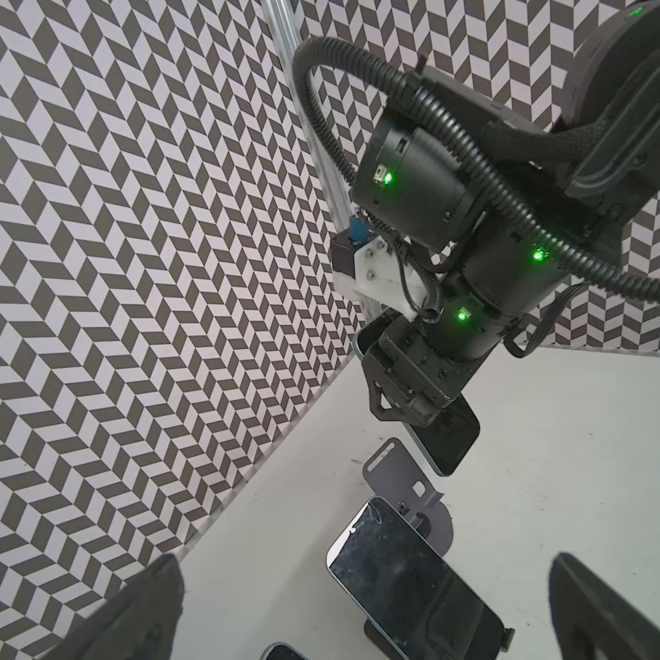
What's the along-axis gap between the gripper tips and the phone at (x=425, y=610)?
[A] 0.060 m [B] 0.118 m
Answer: B
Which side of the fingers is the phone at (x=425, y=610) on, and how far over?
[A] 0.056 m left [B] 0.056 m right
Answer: B
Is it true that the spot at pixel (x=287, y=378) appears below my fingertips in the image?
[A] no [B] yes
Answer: A
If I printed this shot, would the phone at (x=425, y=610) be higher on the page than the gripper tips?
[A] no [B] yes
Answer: A
